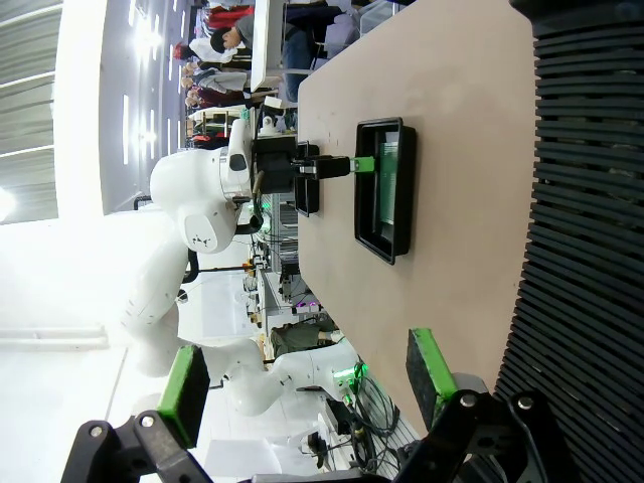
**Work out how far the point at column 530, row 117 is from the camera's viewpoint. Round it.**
Roughly 26 centimetres

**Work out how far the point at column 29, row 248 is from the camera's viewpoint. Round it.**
Roughly 347 centimetres

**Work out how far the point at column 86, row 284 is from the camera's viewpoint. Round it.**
Roughly 386 centimetres

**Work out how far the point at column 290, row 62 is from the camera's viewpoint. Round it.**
Roughly 245 centimetres

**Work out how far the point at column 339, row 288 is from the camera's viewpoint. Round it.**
Roughly 79 centimetres

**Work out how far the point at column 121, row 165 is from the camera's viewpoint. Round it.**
Roughly 440 centimetres

